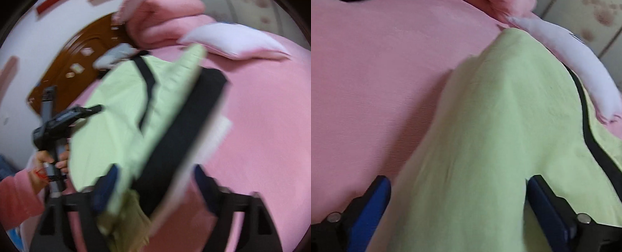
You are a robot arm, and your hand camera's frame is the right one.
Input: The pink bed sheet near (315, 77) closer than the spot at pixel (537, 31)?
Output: Yes.
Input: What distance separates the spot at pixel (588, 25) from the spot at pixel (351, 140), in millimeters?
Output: Approx. 2056 millimeters.
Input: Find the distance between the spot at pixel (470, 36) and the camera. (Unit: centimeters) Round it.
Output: Approx. 40 centimeters.
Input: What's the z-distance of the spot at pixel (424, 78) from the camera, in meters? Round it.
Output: Approx. 0.24 meters.
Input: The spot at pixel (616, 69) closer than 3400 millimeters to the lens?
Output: Yes.
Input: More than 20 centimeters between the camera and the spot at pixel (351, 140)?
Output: No.
